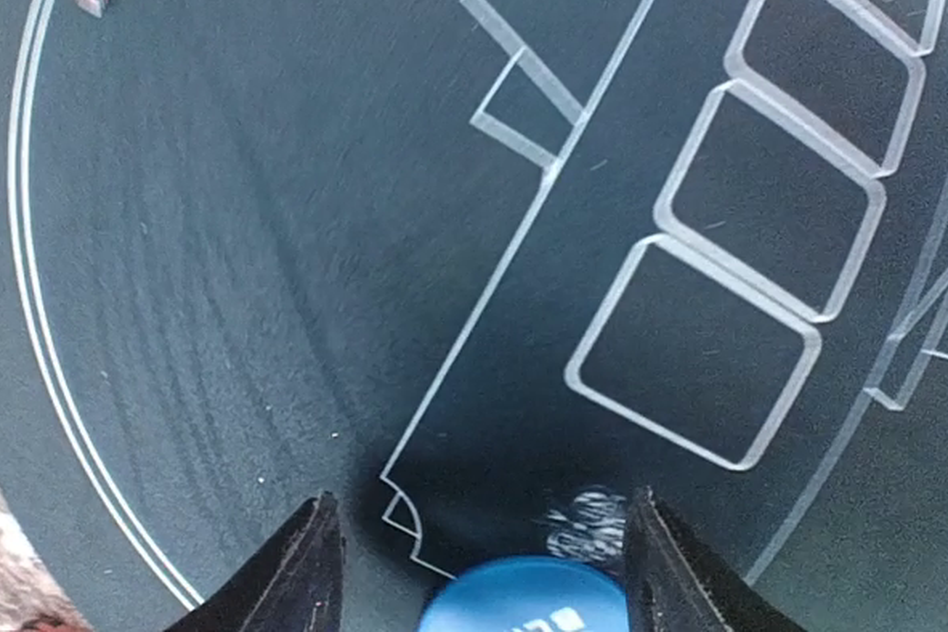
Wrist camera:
claw tip to the blue disc distance:
1.9 cm
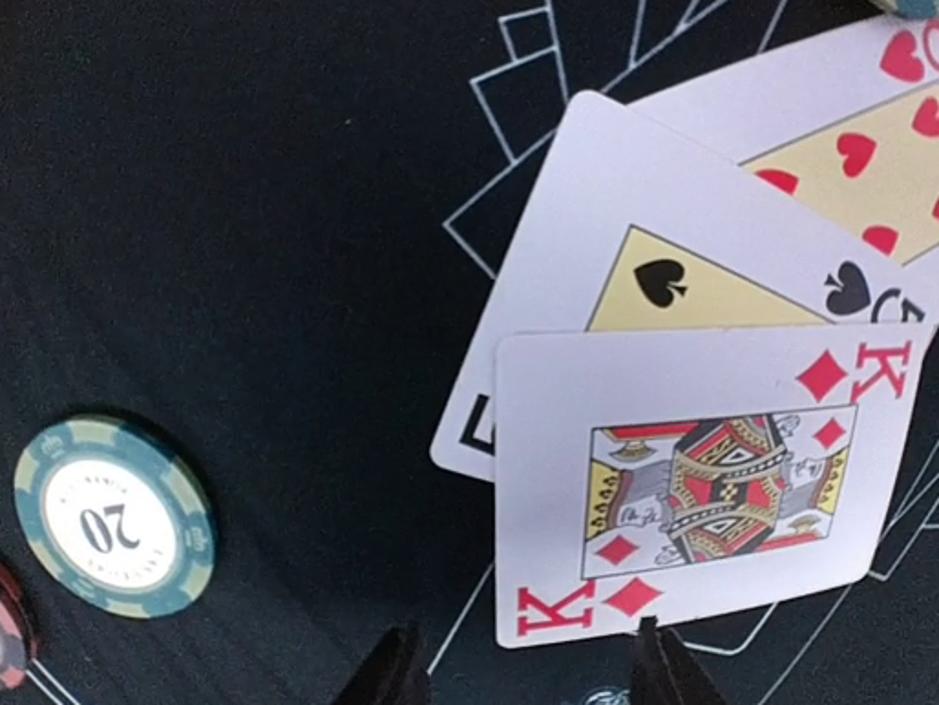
claw tip to the green chip near 112,506 distance:
7.4 cm
